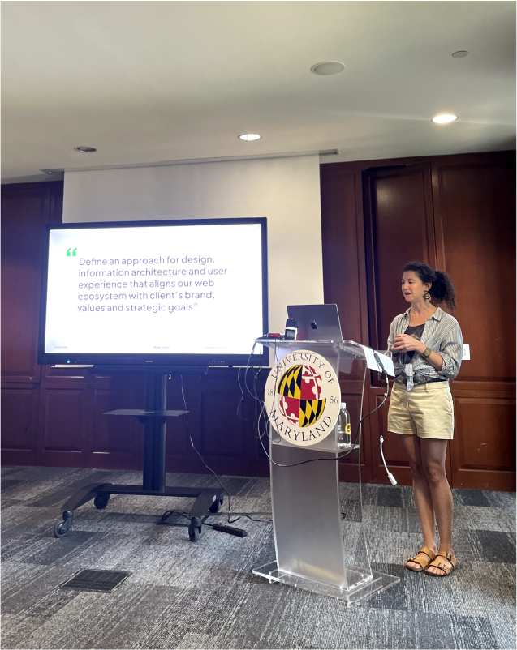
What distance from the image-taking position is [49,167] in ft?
14.0

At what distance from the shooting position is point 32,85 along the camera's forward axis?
113 inches

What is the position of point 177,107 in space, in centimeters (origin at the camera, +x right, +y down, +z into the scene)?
(-54, -144, 314)

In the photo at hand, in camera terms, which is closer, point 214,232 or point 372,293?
point 214,232

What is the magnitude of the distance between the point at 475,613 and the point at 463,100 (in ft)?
9.51

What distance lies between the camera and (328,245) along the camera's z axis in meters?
4.11

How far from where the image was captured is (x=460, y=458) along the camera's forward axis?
374 centimetres

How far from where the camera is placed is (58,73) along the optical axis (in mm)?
2736

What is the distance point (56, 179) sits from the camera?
4.57m

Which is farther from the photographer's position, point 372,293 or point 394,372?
point 372,293

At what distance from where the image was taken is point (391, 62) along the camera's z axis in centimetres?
265

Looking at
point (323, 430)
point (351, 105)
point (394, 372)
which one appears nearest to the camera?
point (323, 430)

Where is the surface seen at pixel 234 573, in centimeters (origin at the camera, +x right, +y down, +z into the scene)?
(-11, 117, 223)

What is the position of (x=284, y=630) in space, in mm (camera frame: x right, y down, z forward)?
(96, 1125, 1748)

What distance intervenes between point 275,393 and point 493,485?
8.32 feet

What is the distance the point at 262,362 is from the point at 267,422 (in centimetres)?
64

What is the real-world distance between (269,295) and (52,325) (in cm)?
167

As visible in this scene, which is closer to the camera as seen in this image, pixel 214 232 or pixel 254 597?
pixel 254 597

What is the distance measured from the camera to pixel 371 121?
133 inches

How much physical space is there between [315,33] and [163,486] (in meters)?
2.75

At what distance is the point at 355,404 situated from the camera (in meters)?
3.92

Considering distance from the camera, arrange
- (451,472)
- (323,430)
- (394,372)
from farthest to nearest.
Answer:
(451,472), (394,372), (323,430)

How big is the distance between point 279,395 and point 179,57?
1.90 m
